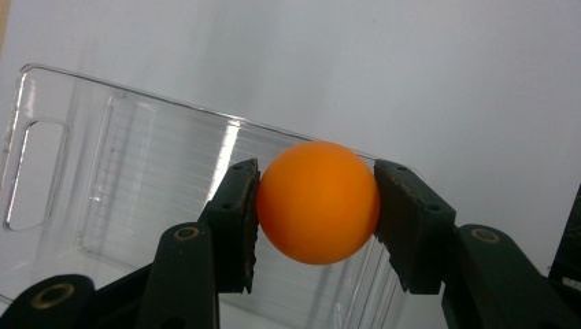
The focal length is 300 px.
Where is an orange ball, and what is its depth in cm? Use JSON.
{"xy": [317, 196], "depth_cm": 7.5}
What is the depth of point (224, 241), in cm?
6.9
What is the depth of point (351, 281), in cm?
24.1
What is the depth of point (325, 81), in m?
0.238
